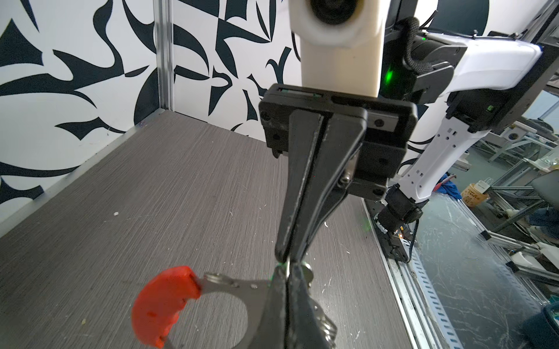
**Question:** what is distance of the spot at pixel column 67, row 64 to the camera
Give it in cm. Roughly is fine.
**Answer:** Around 36cm.

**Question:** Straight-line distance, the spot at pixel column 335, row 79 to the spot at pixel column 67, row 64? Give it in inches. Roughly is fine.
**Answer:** Somewhere around 20in.

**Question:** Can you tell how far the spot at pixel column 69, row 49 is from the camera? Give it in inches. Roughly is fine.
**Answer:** It's about 14in away.

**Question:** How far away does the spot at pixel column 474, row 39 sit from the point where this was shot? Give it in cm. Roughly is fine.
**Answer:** The depth is 27cm.

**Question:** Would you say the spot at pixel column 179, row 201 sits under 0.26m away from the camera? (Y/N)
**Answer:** N

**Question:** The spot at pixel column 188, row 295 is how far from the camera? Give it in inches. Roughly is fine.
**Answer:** It's roughly 4in from the lens.

